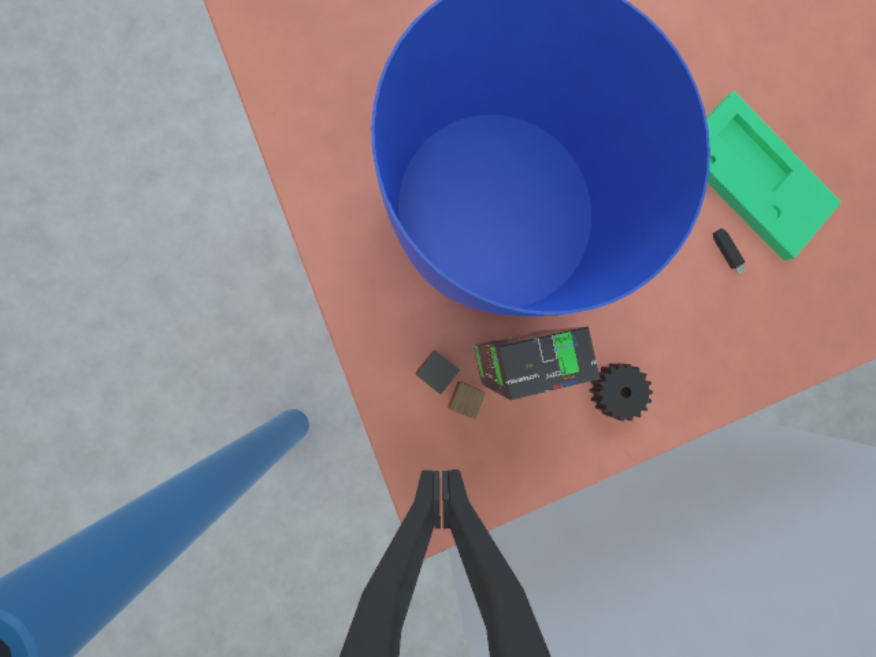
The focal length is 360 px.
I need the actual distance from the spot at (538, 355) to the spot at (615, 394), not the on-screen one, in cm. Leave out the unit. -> 12
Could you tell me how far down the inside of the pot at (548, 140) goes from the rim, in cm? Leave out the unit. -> 11
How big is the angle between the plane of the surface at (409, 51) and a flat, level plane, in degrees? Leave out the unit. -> 88
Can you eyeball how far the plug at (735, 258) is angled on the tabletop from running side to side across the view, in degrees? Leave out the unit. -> 58
